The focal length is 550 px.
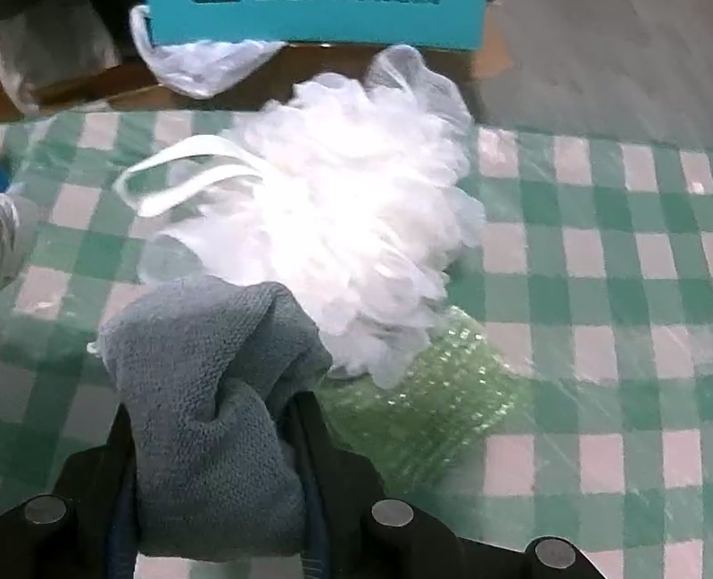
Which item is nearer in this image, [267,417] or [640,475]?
[267,417]

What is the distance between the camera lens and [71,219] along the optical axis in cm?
33.3

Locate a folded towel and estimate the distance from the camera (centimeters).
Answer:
[216, 417], 8.8 centimeters

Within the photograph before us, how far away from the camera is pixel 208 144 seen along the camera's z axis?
0.771 feet

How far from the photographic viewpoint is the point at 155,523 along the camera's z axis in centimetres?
8.4

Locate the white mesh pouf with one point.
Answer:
(350, 203)

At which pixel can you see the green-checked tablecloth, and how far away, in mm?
[644,319], 332 mm

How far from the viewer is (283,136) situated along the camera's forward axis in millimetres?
249

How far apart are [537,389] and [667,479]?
106 mm

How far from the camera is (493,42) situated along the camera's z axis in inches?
25.60

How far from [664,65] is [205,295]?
4.281 ft

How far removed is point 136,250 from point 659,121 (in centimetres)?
102.7

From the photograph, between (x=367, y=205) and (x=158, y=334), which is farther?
(x=367, y=205)

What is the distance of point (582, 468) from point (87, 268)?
327 millimetres

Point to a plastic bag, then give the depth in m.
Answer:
(207, 61), 0.509 m

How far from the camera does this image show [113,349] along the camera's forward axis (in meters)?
0.10

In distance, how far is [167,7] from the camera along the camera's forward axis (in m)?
0.48

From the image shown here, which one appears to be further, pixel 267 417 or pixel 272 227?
pixel 272 227

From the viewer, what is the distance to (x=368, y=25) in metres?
0.50

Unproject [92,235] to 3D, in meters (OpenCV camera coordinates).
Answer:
(-0.173, -0.035, 0.332)

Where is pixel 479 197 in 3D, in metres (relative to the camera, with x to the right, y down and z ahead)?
(0.085, -0.061, 0.366)

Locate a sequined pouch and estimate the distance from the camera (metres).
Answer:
(430,400), 0.295 metres
